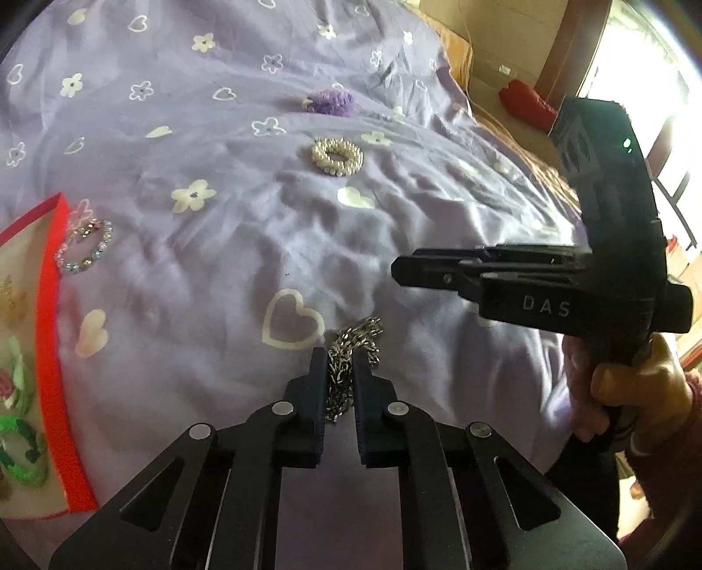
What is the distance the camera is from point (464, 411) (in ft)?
0.422

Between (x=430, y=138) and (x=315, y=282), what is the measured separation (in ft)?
1.190

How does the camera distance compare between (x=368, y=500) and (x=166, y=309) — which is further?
(x=166, y=309)

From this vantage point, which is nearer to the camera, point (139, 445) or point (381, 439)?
point (381, 439)

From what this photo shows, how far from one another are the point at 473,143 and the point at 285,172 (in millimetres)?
539

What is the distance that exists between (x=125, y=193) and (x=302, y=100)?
1.029ft

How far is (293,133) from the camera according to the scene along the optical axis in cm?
28.7

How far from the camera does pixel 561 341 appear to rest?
0.575 ft

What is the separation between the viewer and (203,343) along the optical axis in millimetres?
136

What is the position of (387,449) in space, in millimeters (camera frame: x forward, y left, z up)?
(65, -14, -45)

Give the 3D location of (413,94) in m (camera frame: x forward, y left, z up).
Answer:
(0.516, -0.180, 0.469)

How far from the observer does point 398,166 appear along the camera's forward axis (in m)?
0.287

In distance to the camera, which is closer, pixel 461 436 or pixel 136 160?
pixel 461 436

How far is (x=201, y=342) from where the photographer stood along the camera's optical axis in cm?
13.6

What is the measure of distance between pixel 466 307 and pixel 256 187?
0.643 feet

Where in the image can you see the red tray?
[48,333]

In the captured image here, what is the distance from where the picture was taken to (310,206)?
220 millimetres

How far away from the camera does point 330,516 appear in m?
0.089
